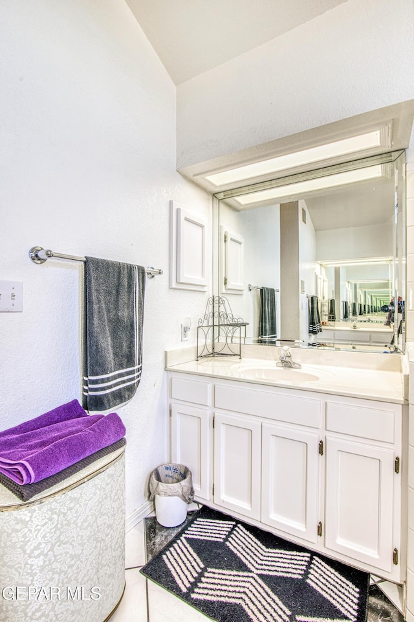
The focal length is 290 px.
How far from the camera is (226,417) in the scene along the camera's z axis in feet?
5.08

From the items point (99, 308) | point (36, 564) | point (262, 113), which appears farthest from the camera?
point (262, 113)

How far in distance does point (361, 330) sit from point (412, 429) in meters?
0.77

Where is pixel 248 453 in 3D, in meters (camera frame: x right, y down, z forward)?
(0.21, 0.72, 1.49)

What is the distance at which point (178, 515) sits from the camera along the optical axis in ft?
5.01

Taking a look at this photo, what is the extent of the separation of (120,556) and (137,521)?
0.51 m

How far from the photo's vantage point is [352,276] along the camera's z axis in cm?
178

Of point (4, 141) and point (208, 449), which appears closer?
point (4, 141)

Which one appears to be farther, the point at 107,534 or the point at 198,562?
the point at 198,562

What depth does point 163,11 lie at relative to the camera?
1472 mm

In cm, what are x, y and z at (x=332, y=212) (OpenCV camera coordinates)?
(78, -61, 183)

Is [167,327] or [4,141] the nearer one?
[4,141]

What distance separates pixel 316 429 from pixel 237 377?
437 millimetres

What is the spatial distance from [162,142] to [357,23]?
106cm

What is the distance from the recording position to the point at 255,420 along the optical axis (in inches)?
57.5

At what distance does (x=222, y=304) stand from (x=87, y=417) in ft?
4.34

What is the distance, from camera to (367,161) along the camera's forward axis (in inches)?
65.3

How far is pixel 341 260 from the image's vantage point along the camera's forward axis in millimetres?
1820

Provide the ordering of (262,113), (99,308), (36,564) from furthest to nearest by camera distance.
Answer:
1. (262,113)
2. (99,308)
3. (36,564)

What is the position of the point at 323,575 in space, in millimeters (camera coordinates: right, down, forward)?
(494, 1116, 1240)

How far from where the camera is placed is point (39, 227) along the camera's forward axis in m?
1.14

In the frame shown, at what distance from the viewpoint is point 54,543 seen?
848 mm

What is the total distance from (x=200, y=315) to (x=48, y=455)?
1.36 m
